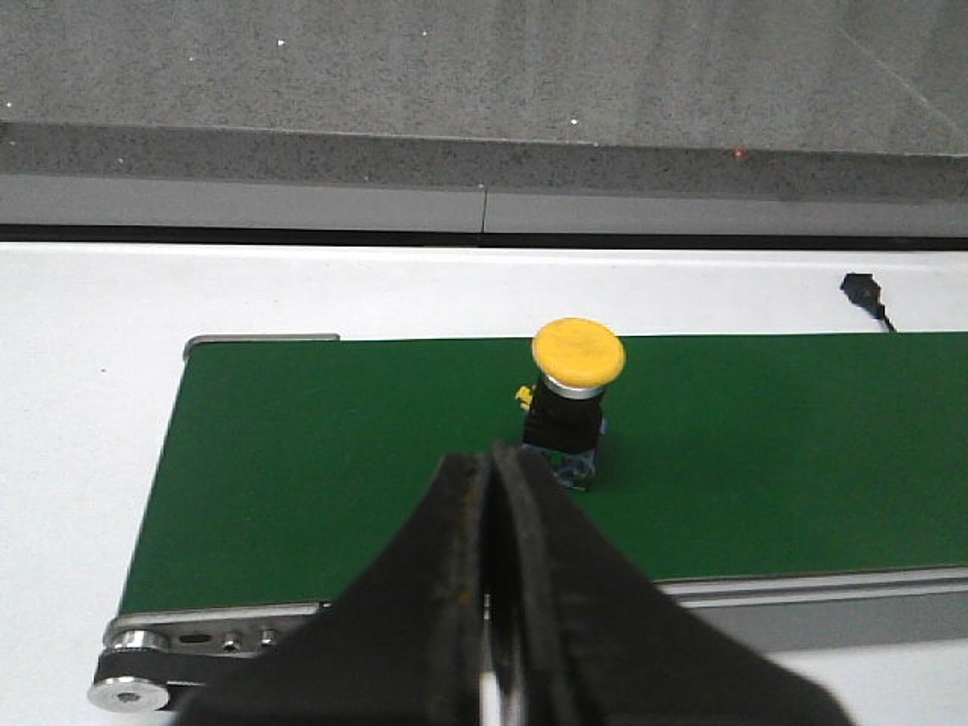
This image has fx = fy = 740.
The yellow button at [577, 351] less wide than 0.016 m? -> No
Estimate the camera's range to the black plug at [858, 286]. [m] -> 0.582 m
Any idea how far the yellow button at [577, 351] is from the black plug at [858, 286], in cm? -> 37.5 cm
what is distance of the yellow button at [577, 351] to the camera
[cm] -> 30.6 cm
